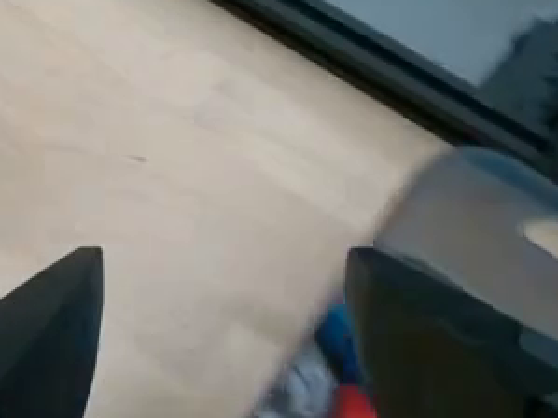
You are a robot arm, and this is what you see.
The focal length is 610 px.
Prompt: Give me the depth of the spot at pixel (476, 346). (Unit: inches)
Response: 2.9 inches.

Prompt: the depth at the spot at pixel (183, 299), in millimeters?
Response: 250 millimeters.

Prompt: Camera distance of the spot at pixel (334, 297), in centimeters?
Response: 26.1 centimeters.

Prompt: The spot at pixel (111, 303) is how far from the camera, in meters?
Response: 0.245 meters.

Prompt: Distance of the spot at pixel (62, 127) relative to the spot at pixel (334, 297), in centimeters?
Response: 14.2 centimeters.

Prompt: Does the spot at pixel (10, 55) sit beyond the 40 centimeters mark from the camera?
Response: No.

